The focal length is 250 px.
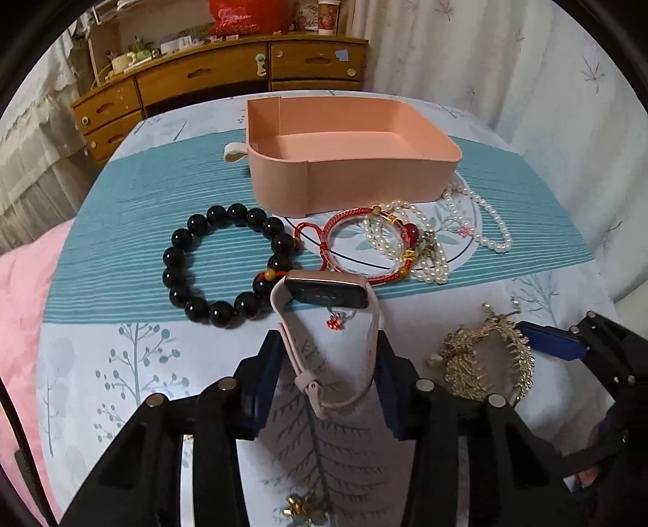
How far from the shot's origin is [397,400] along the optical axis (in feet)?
0.234

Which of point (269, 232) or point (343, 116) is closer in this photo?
point (269, 232)

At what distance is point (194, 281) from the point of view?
14.6 centimetres

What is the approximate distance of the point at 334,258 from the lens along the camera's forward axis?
0.162m

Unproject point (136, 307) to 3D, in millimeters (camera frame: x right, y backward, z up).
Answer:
(-125, -133, -22)

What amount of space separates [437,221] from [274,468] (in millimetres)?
207

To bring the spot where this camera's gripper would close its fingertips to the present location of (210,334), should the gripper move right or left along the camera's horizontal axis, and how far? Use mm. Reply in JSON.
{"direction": "left", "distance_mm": 64}

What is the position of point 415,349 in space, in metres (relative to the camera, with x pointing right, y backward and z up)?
(0.054, -0.134, -0.043)

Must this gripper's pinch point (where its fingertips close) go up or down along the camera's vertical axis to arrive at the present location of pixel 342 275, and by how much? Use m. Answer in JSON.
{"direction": "up", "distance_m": 0.035}

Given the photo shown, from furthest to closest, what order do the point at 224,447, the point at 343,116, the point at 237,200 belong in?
the point at 343,116
the point at 237,200
the point at 224,447

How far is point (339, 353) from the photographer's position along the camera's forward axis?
131 millimetres

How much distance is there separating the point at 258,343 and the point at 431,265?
126mm

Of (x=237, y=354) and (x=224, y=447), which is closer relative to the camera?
(x=224, y=447)

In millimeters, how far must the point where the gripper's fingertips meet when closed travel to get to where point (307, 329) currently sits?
11

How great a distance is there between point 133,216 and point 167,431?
0.198 metres

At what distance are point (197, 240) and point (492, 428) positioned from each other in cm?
19.3

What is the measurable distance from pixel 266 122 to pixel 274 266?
0.173 metres

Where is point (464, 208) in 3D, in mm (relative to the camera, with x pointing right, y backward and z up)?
(133, -202, 63)

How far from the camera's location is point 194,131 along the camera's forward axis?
24.9 centimetres

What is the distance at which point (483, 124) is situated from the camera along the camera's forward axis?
0.359 meters

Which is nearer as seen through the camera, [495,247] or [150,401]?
[150,401]

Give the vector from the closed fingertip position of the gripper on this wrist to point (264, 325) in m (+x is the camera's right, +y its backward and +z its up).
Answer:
(-0.033, -0.005, 0.007)

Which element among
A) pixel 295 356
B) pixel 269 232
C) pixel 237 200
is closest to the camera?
pixel 295 356

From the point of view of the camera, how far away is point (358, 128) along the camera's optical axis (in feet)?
0.814

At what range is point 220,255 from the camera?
0.157m

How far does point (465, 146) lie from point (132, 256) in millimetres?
408

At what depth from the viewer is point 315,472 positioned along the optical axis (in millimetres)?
97
